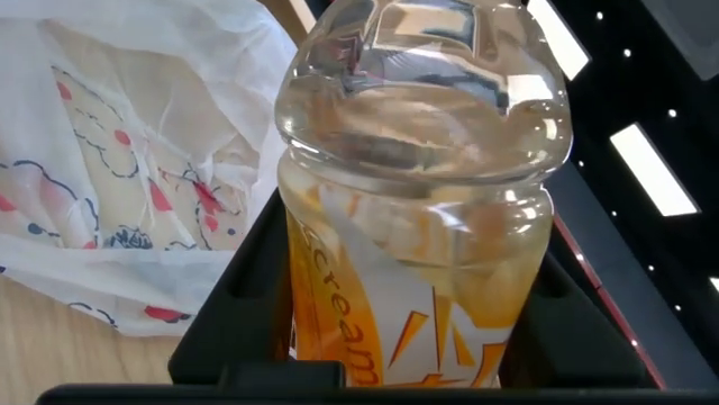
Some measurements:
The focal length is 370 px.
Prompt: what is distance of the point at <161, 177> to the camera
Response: That's 30.5 centimeters.

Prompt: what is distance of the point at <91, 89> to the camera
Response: That's 28.1 centimeters.

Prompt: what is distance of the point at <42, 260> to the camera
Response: That's 16.5 centimeters.

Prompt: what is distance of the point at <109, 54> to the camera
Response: That's 30.8 centimeters.

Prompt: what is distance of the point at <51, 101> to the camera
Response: That's 23.5 centimeters.

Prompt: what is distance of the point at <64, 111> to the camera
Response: That's 24.3 centimeters.

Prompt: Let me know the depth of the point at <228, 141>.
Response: It's roughly 41.9 centimeters from the lens.

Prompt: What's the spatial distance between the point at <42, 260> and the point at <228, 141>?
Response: It's about 27.1 centimeters.

